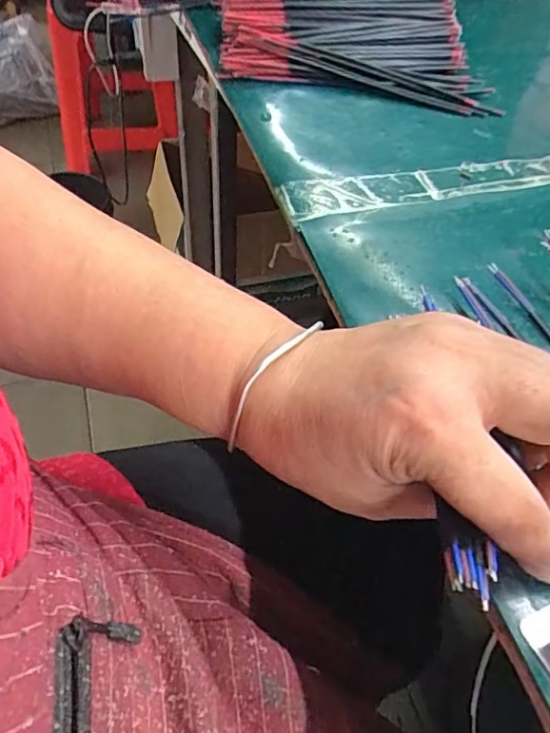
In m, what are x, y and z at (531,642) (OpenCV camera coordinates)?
(0.088, 0.094, 0.189)

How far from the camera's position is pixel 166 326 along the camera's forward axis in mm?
225

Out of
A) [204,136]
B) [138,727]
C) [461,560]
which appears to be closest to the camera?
[461,560]

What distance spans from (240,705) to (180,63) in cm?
65.1

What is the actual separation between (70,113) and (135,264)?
4.780 feet

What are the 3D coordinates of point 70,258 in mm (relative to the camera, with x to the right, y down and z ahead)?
(-91, -48, 236)

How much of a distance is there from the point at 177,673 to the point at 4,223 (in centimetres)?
20.8

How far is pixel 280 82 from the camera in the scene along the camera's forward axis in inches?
16.47

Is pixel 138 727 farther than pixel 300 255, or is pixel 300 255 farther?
pixel 300 255

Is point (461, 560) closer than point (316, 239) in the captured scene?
Yes

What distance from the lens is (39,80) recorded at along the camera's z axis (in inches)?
58.80

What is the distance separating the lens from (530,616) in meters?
0.19

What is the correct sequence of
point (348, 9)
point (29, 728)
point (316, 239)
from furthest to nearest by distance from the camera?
point (348, 9)
point (316, 239)
point (29, 728)

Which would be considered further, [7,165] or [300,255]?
[300,255]

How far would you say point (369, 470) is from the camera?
18.6cm

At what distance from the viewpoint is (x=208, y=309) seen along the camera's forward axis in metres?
0.23

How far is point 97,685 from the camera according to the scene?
189 mm

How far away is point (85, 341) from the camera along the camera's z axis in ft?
0.77

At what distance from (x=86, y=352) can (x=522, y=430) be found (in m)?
0.18

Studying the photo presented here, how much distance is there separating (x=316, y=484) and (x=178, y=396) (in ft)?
0.23

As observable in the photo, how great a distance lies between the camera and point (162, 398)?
0.23 metres

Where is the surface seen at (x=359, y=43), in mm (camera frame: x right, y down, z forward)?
(69, -267, 445)
